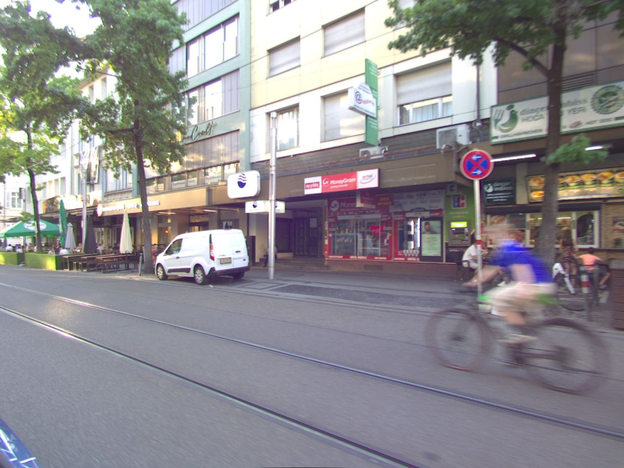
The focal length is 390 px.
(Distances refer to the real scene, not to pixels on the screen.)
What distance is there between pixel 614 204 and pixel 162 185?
2244 cm

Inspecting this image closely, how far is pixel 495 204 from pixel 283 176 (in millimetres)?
7272

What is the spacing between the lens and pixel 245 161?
19.3 m

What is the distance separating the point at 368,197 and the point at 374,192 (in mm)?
463

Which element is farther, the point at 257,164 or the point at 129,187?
the point at 129,187

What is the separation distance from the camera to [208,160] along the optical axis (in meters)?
21.3

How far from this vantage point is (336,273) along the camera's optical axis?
15169 millimetres

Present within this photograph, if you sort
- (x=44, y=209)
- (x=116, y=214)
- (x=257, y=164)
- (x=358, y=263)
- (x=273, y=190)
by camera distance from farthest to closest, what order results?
(x=44, y=209), (x=116, y=214), (x=257, y=164), (x=358, y=263), (x=273, y=190)

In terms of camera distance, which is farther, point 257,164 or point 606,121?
point 257,164

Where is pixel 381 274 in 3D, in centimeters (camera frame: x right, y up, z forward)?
(256, -145, 1443)

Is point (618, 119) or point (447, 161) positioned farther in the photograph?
point (447, 161)

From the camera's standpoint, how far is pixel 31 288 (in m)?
12.7

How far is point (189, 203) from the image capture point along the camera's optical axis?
18367 mm

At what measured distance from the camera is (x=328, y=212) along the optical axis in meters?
16.4

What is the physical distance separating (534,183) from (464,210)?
224 centimetres

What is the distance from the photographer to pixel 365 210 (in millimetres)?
15296

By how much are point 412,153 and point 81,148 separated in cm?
3103

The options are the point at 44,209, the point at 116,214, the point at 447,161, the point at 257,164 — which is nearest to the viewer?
the point at 447,161

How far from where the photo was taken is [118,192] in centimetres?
2767

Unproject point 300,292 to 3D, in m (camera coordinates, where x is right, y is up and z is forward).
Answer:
(-0.34, -1.63, 11.16)

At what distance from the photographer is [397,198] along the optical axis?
14.5m

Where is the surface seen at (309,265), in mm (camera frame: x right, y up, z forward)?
(-128, -1332, 17229)

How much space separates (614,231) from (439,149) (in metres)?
5.05
